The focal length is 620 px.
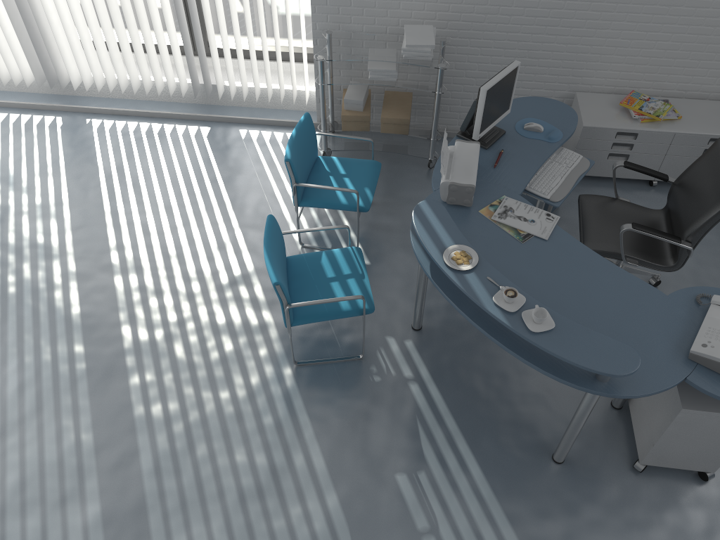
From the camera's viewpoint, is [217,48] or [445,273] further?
[217,48]

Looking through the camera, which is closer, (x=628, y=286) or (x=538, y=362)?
(x=538, y=362)

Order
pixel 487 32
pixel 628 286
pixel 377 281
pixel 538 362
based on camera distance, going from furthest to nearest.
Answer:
pixel 487 32, pixel 377 281, pixel 628 286, pixel 538 362

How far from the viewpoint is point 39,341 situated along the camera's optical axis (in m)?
3.60

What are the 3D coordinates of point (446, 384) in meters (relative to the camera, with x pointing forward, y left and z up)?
(3.42, -0.47, -0.63)

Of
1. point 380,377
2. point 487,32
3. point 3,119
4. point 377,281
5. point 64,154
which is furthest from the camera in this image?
point 3,119

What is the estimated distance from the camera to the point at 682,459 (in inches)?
116

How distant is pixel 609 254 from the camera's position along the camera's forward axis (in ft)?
11.5

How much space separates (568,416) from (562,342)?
37.9 inches

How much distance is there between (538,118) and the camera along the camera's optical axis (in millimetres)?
3806

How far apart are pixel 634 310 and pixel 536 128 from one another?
4.47 feet

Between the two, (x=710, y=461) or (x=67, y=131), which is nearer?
(x=710, y=461)

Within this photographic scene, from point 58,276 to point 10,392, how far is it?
84 cm

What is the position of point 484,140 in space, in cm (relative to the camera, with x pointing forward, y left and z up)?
(362, -72, 75)

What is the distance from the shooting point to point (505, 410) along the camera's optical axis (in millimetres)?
3316

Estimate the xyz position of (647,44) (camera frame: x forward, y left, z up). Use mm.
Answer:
(4248, -1957, 1535)

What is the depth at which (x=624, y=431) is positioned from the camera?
10.6 ft

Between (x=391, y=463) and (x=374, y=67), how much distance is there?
8.41 ft

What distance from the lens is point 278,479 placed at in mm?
3053

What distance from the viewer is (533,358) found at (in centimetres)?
263

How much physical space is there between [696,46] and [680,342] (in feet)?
8.35

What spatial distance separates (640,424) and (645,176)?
2.12 meters

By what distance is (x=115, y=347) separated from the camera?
357 centimetres
